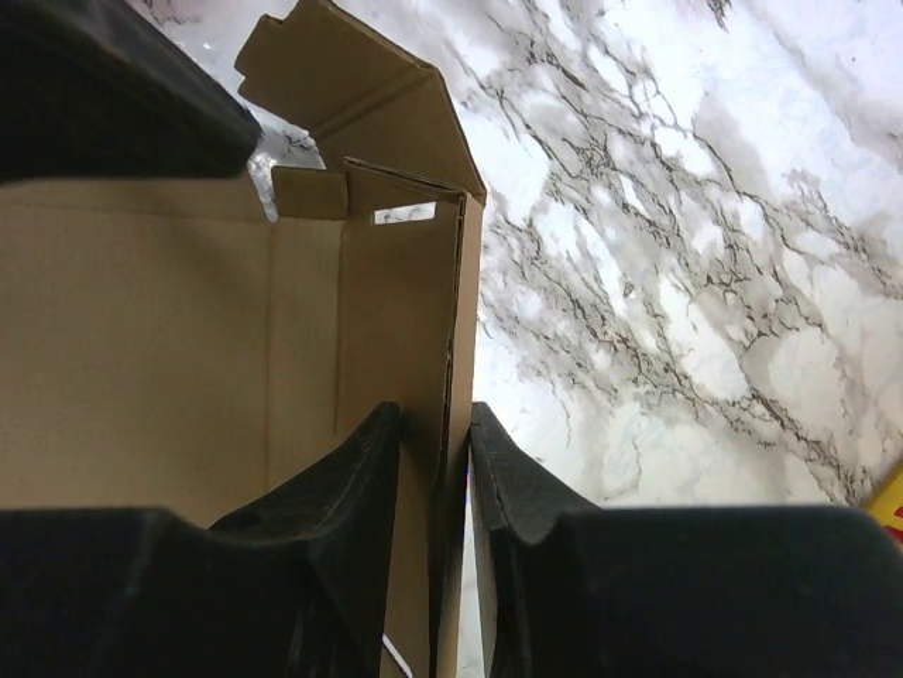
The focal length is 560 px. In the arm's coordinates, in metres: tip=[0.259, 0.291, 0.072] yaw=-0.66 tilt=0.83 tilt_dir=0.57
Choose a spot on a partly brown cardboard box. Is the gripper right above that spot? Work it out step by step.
Partly brown cardboard box: pixel (195, 345)
Where the gripper would land: (432, 415)
Gap right in the picture ≈ -0.063 m
Gap up in the picture ≈ 0.017 m
Picture right, in the arm's axes = (cos(yaw), sin(yaw)) = (cos(-0.66), sin(-0.66)) = (0.790, -0.613)
Picture up, in the arm's axes = (-sin(yaw), cos(yaw)) = (0.613, 0.790)
Move = gap right · picture right + gap up · picture up = -0.063 · (0.790, -0.613) + 0.017 · (0.613, 0.790) = (-0.039, 0.052) m
Goal = tip + move = (0.259, 0.291) + (-0.039, 0.052) = (0.220, 0.343) m
Length of the move = √((-0.039)² + 0.052²) = 0.065 m
Lined up (within 0.02 m)? 0.065 ≥ 0.02, so no
